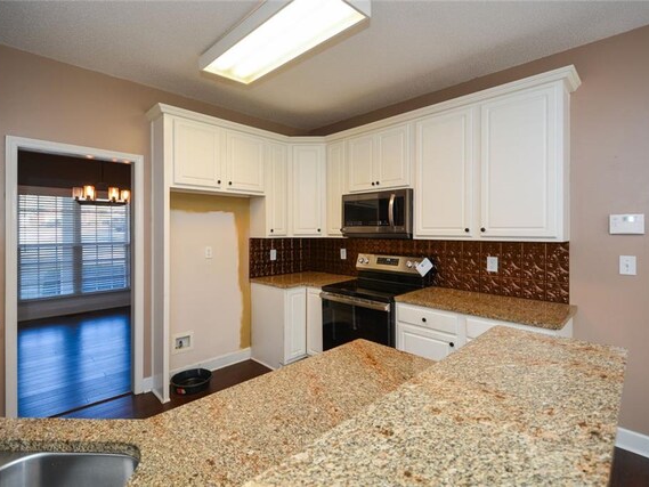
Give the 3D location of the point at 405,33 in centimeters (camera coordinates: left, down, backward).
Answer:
(-51, -134, -220)

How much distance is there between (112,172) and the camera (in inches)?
207

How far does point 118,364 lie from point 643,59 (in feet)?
16.5

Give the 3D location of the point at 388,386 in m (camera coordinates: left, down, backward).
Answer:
(-0.20, 0.44, -1.07)

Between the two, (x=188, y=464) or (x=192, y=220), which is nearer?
(x=188, y=464)

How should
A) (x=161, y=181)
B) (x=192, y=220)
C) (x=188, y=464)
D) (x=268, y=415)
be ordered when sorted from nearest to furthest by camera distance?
(x=188, y=464)
(x=268, y=415)
(x=161, y=181)
(x=192, y=220)

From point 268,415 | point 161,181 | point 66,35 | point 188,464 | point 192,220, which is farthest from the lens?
point 192,220

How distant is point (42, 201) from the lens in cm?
569

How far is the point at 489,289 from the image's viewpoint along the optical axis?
2.76 meters

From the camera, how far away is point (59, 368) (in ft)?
11.3

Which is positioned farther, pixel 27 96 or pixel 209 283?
pixel 209 283

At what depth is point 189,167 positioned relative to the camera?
2.81 m

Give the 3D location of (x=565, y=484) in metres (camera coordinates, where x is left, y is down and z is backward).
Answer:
(-0.32, 0.32, -0.47)

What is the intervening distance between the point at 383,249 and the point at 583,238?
5.29 feet

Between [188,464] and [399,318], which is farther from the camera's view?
[399,318]

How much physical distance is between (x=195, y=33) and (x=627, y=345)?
133 inches

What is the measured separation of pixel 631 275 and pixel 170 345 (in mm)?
3533

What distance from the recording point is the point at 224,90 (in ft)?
9.95

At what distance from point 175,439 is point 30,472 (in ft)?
1.22

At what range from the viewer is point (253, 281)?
3.61 m

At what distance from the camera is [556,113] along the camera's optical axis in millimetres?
2203

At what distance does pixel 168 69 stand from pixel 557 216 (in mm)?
2962

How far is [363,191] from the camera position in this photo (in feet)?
10.7
